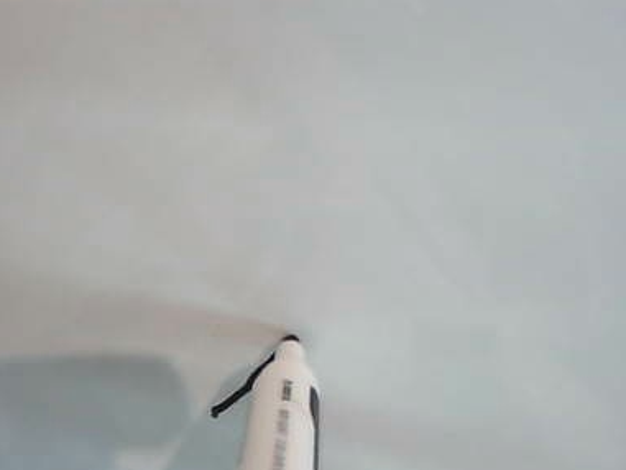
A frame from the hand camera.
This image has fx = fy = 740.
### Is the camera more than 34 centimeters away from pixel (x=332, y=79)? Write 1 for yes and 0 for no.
0

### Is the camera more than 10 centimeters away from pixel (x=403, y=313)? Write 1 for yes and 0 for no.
1

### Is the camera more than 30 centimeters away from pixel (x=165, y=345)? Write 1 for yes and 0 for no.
0

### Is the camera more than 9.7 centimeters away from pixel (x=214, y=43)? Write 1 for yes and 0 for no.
1

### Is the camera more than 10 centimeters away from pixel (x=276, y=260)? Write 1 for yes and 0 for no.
1

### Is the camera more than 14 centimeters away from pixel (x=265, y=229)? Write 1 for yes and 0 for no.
1

